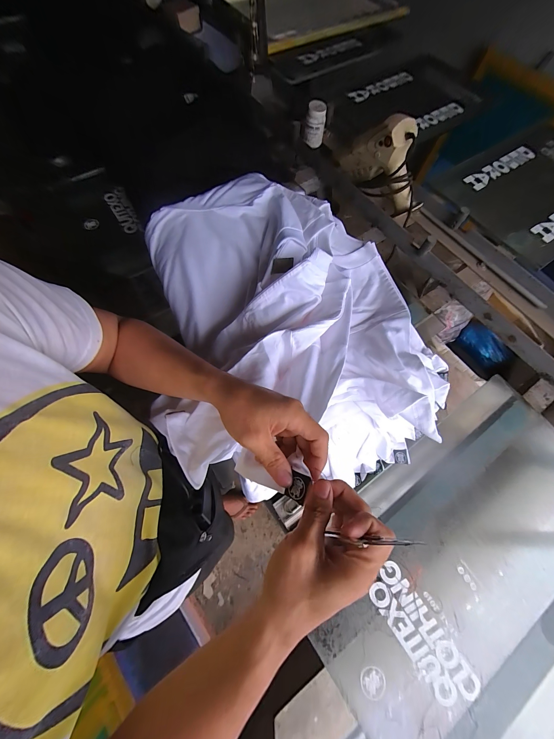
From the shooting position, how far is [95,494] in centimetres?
27.7

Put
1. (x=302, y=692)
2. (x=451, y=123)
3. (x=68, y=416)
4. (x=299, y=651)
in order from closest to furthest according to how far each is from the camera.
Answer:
(x=68, y=416)
(x=302, y=692)
(x=299, y=651)
(x=451, y=123)

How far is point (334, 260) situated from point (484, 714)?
73.7cm

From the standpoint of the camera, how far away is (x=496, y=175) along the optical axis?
907mm

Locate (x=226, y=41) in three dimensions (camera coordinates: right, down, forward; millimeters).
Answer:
(-235, -1522, 1242)

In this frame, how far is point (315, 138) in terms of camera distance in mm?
936

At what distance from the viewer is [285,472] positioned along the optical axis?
0.866 ft

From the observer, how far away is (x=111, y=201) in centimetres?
76.3

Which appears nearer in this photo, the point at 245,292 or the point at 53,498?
the point at 53,498

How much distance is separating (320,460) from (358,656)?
15.33 inches

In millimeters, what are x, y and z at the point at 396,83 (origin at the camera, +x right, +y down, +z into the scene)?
(549, -1309, 1227)

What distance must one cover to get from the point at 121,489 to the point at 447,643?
538 millimetres

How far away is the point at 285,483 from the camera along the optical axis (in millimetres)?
263

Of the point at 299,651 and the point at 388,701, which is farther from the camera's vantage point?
the point at 299,651

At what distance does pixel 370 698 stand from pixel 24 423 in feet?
1.890

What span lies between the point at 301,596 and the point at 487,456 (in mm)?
521

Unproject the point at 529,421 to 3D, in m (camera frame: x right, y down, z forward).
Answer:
(0.532, 0.109, 0.565)

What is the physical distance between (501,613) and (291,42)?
7.226ft

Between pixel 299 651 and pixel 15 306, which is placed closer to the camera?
pixel 15 306

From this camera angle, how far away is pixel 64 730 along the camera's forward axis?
21.7 cm

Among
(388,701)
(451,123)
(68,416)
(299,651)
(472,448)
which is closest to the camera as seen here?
(68,416)

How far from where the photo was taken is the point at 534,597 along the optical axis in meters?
0.446

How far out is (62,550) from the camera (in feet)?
0.796
